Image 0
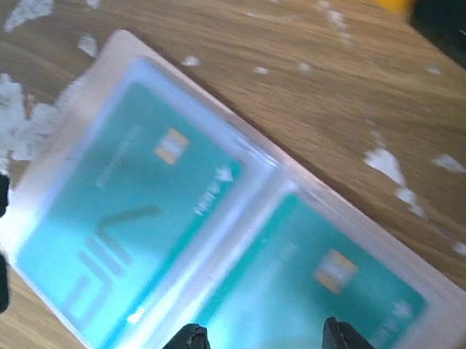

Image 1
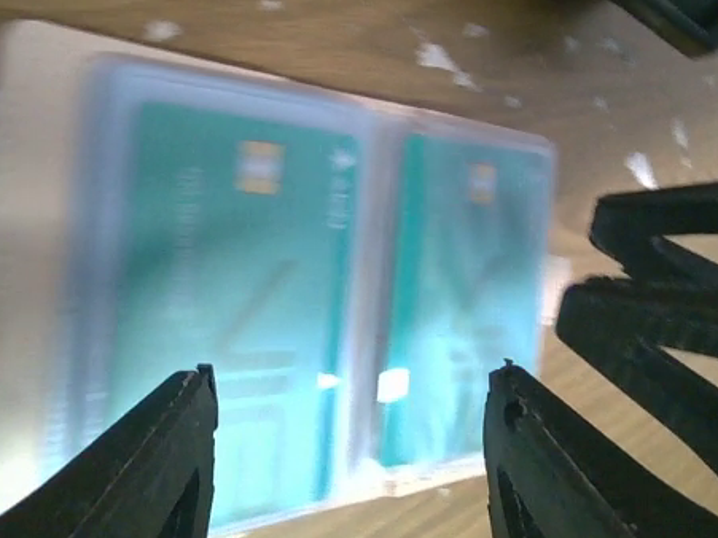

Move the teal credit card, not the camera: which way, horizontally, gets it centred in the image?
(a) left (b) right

a

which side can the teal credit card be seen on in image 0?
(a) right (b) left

b

